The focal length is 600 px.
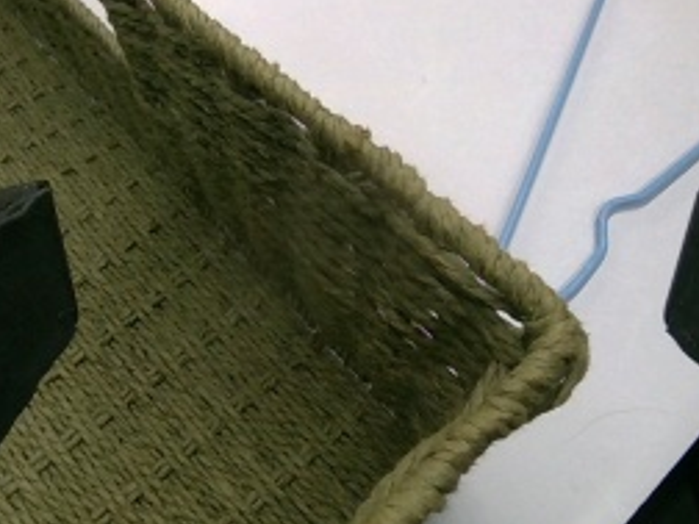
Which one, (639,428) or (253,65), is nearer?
(253,65)

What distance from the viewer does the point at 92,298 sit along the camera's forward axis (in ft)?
0.719

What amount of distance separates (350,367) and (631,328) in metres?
0.111

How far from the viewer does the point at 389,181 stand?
10.9cm

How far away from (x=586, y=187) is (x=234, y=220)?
0.518ft

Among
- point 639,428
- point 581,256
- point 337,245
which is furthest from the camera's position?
point 581,256

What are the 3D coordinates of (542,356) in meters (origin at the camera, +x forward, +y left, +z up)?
(0.091, -0.029, -0.014)

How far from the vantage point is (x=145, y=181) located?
249 mm

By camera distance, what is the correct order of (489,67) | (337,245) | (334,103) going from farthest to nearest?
(489,67), (334,103), (337,245)

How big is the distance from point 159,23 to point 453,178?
152 millimetres

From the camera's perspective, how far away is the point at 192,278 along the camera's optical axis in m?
0.227

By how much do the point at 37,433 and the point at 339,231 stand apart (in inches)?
5.10

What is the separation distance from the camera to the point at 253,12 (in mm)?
312

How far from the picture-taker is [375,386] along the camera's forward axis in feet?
0.669

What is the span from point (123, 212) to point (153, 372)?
0.072 meters

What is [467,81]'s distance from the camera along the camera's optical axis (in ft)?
0.974

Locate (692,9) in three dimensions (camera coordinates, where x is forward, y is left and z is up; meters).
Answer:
(0.342, -0.194, 0.143)

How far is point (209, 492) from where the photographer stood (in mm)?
188

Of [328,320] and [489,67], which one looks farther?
[489,67]

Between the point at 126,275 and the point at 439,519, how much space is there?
0.141m

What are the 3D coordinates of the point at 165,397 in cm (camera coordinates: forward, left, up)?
(20.3, 6.3, -4.6)

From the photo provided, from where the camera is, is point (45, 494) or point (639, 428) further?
point (639, 428)

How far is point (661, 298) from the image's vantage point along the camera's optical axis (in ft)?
0.795
